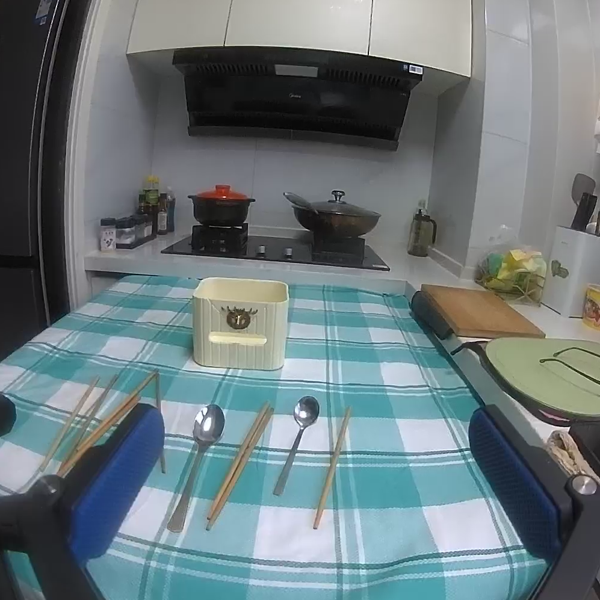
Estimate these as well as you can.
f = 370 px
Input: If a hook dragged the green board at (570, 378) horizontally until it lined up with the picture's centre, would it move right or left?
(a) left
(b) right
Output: a
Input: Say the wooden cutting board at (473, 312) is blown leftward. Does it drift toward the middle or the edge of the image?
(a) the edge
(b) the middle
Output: b
